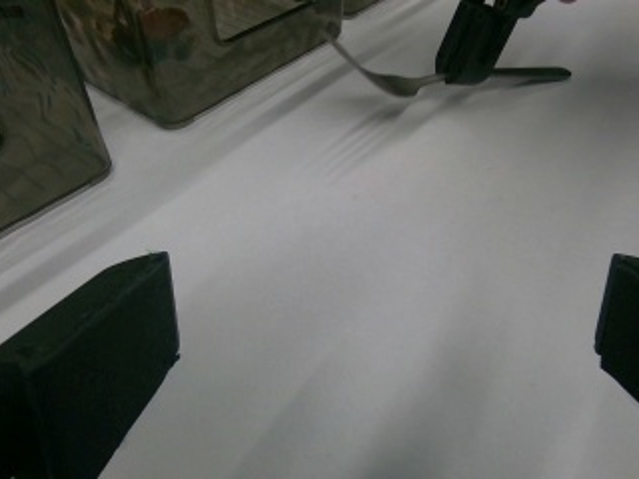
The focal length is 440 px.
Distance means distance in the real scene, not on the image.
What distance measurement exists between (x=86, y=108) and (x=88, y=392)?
0.467 ft

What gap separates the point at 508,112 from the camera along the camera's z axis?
25.0 cm

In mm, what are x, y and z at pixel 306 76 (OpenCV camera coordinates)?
(-7, -98, 260)

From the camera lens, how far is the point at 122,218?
18.3cm

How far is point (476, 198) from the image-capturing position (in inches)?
7.98

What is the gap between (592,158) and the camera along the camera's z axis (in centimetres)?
22.7

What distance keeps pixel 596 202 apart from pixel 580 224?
20 millimetres

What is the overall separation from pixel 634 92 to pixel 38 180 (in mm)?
342

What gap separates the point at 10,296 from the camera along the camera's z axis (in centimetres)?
15.9

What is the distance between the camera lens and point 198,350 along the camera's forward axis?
14.9 cm

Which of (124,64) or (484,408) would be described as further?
(124,64)

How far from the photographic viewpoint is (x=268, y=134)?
22.4 cm

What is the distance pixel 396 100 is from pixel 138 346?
215mm

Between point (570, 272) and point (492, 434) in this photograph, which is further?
point (570, 272)

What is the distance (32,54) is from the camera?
0.15 metres

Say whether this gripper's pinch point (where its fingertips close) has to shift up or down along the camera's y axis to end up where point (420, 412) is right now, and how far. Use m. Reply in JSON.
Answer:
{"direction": "down", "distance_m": 0.048}

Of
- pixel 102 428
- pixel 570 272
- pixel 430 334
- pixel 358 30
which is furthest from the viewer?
pixel 358 30

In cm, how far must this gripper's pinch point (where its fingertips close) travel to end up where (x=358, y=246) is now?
6.8

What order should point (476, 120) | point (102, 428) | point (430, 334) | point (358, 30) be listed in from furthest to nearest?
point (358, 30) → point (476, 120) → point (430, 334) → point (102, 428)

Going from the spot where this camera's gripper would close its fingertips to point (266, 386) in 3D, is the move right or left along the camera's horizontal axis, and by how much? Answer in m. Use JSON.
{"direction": "left", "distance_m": 0.034}

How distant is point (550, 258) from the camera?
0.18 meters

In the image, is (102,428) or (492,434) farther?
(492,434)

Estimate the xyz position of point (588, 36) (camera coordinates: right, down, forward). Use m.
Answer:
(0.211, -0.159, 0.324)

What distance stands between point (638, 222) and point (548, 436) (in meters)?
0.12

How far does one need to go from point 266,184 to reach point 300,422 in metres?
0.11

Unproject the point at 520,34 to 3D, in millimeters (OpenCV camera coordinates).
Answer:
(152, -155, 318)

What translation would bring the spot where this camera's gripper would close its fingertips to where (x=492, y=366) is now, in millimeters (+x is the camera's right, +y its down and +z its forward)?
(44, 37, 36)
